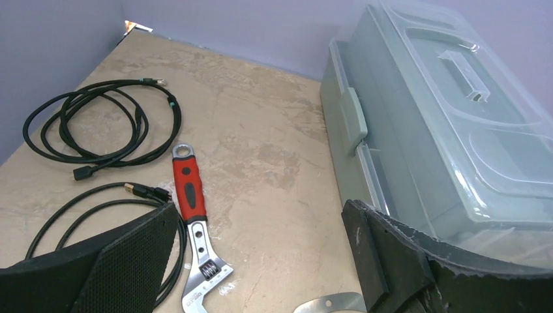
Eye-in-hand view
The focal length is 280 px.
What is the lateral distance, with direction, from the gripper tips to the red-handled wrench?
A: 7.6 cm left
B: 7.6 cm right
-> A: 7.6 cm left
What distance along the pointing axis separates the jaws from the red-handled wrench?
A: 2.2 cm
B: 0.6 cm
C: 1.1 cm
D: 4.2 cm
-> D: 4.2 cm
